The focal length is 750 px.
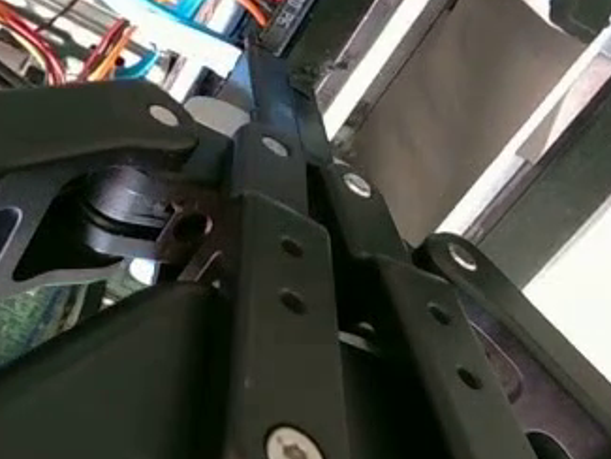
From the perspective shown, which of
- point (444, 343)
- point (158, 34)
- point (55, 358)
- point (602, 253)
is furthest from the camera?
point (602, 253)

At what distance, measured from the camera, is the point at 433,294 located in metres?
0.10

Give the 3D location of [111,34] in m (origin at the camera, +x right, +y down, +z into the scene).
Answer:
(-0.072, -0.073, 0.268)

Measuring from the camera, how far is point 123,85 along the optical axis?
0.369 feet

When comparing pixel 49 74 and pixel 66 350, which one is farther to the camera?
pixel 49 74

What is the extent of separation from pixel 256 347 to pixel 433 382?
0.070 feet

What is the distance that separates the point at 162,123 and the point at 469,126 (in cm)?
17.2

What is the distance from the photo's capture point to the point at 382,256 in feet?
0.35

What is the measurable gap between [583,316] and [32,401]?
42.4 cm

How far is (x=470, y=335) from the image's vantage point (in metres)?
0.10

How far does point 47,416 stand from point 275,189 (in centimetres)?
5.6

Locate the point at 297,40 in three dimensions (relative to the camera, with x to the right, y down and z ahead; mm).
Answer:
(-2, -48, 188)

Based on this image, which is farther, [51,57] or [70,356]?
[51,57]

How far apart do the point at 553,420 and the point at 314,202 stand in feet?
0.15

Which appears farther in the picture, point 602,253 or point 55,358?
point 602,253

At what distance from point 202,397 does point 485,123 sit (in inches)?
7.58

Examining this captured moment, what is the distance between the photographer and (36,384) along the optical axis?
0.07 m

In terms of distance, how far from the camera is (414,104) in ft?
1.04

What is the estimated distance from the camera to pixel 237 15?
0.19 meters

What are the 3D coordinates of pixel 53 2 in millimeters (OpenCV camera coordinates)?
(-116, -105, 326)

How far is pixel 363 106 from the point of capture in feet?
1.19

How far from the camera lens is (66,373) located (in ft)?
0.23

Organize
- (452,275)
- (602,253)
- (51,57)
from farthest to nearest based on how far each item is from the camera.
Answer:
1. (602,253)
2. (51,57)
3. (452,275)
